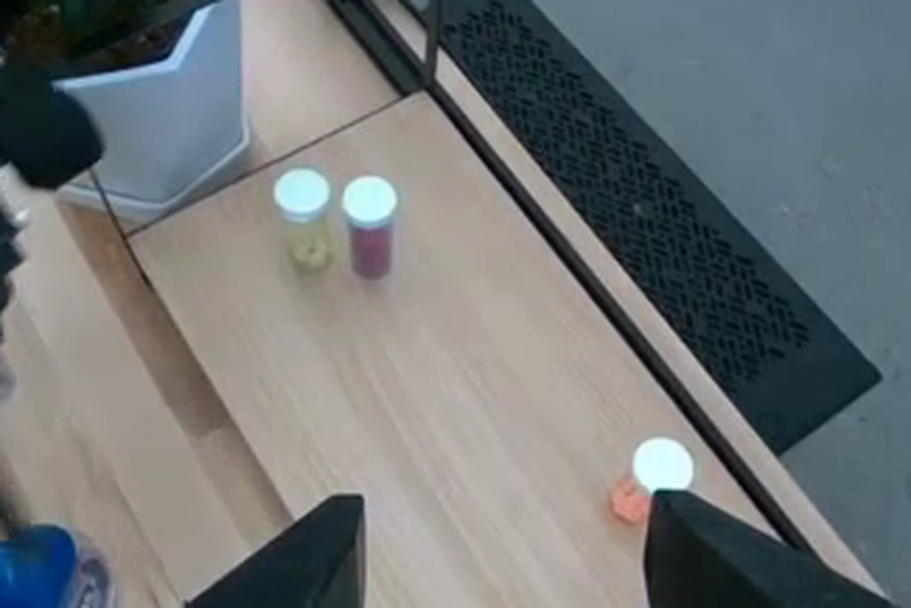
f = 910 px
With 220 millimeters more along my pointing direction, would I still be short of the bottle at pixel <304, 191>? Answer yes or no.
Yes.
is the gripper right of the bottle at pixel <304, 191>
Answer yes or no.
Yes.
